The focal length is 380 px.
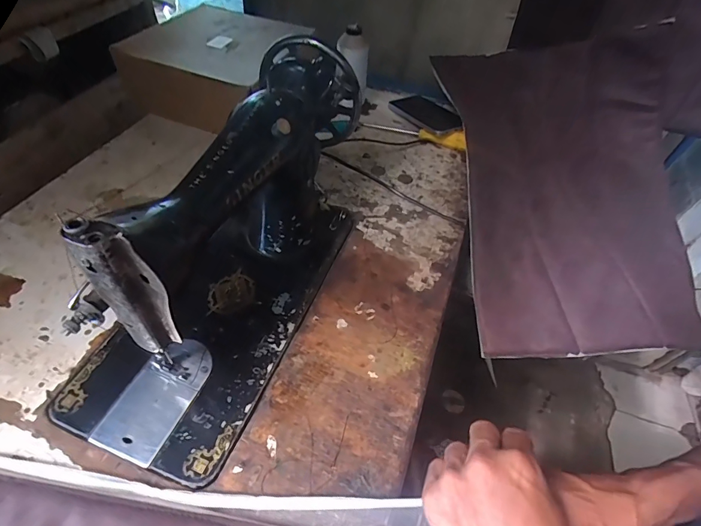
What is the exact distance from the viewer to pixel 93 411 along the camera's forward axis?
0.35m

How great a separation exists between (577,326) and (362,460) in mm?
353

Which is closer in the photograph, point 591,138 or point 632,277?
point 632,277

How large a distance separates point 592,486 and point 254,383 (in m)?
0.30

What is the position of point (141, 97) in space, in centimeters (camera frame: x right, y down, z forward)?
(-35.7, -28.3, 64.8)

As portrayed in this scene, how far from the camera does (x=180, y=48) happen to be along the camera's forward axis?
617 mm

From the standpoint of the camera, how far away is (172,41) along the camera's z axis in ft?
2.07

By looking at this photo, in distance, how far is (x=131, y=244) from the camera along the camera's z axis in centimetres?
24.3

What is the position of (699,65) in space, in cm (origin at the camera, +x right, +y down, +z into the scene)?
(64.2, -36.3, 69.8)

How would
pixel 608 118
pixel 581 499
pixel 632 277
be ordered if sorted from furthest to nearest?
pixel 608 118 > pixel 632 277 > pixel 581 499

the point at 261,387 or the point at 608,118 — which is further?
the point at 608,118

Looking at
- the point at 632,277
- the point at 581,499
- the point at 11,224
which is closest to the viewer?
the point at 581,499

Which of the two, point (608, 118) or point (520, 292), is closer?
point (520, 292)

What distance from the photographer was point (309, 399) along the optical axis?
1.223ft

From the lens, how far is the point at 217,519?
11.59 inches

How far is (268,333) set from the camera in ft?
1.36

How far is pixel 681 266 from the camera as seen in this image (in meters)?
0.58

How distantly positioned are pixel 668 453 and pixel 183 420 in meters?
1.37

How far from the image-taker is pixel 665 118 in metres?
0.76

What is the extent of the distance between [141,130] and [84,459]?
0.52m

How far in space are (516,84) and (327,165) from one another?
0.60 meters

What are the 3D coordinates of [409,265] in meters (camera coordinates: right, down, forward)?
(0.077, 0.004, 0.493)

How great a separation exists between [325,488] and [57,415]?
0.25m
